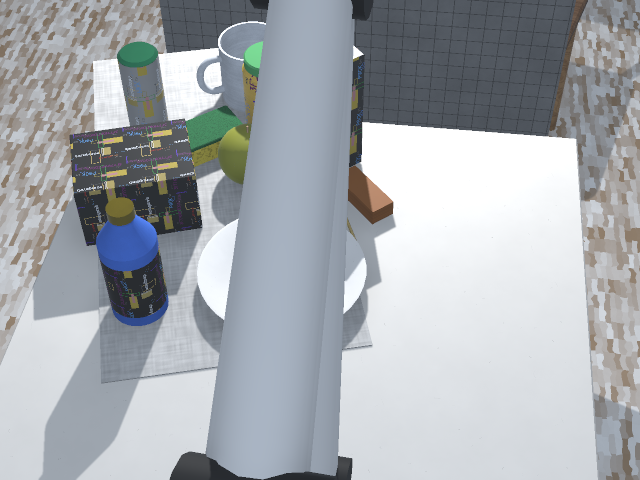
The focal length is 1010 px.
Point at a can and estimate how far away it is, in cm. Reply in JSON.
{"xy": [142, 83], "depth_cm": 131.5}
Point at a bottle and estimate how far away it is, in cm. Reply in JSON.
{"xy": [132, 265], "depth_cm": 109.8}
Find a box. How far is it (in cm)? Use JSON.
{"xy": [136, 175], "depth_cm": 121.5}
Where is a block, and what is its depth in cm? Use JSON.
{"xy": [368, 197], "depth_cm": 128.6}
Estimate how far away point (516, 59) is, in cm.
169.6
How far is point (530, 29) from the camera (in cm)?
165.0
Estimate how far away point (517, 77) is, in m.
1.723
